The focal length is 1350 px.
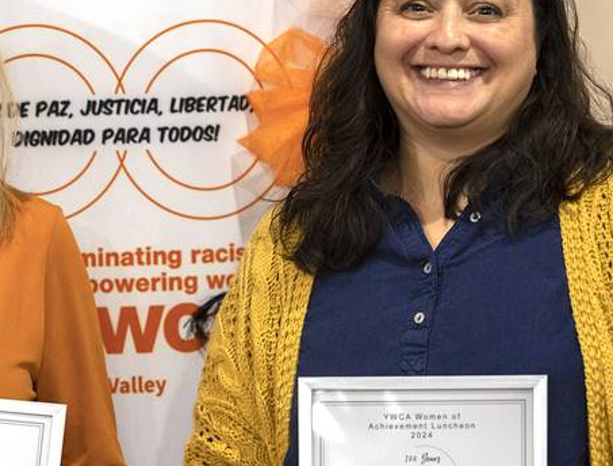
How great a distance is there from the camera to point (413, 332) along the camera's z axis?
2.23 m

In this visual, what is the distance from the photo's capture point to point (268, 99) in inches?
116

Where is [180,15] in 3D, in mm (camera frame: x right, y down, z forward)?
(-274, -473, 2945)

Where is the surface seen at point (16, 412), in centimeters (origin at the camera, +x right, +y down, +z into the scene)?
(-48, 30, 222)

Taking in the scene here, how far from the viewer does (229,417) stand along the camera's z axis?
7.90 ft

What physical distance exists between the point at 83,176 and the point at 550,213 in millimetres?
1126

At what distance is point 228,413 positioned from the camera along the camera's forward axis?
2.40m

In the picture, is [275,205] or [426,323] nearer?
[426,323]

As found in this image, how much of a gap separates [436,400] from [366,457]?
0.14 metres

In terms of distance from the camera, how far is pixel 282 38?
9.60ft

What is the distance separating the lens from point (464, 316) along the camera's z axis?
2224mm

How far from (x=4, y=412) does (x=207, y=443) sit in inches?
15.7

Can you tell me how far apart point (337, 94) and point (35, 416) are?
2.73 ft

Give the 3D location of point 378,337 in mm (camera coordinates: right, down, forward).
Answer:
(119, 175, 2259)

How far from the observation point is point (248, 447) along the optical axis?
2.40 m

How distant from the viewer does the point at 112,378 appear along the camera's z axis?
9.69 ft

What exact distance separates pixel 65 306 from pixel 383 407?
77 cm

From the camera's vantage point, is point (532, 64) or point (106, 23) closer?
point (532, 64)

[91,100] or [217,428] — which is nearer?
[217,428]

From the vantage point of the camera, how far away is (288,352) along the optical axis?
233cm

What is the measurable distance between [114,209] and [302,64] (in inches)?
20.4
